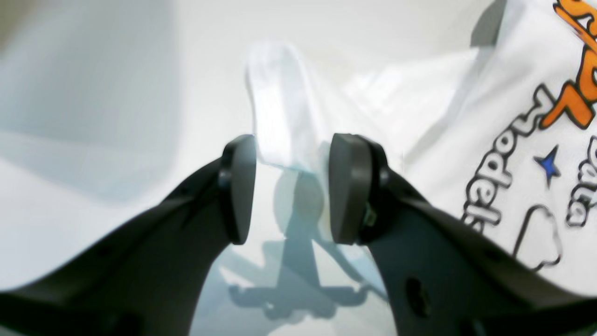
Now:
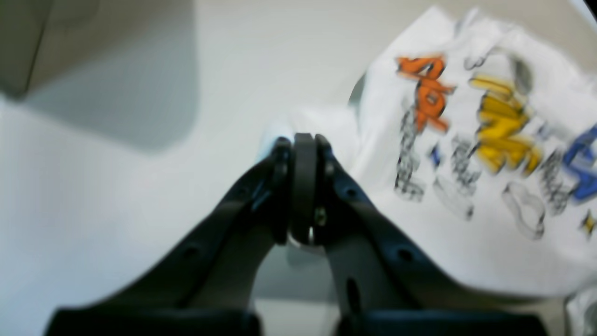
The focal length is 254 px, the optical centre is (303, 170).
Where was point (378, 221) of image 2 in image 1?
on the gripper
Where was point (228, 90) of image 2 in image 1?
[223, 106]
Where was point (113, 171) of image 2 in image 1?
[68, 248]
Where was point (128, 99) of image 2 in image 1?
[74, 128]
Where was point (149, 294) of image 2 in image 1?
on the gripper
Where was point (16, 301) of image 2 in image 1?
out of view
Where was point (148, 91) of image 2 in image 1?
[101, 111]
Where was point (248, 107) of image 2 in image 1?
[255, 136]
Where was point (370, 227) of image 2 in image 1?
on the gripper
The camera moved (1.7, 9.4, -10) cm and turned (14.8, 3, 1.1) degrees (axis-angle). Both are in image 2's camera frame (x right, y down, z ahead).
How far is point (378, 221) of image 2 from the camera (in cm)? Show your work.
Match in image 1: it moves with the camera, so can't triangulate
Depth ~ 7.3 cm
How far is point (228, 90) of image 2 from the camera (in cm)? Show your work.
Match in image 1: (223, 106)
Lens distortion: small
Without the rotation = (223, 106) rotated by (-14.8, -3, -1.1) degrees = (210, 174)
Parallax in y = 174 - 90 = 84 px
Pixels from centre = 174 - 170 = 4 px
Depth = (focal length * move down - pixels from centre * move ahead) / parallax = (254 * 9.4 - 4 * (-10)) / 84 = (2387.6 - (-40)) / 84 = 2427.6 / 84 = 28.9 cm
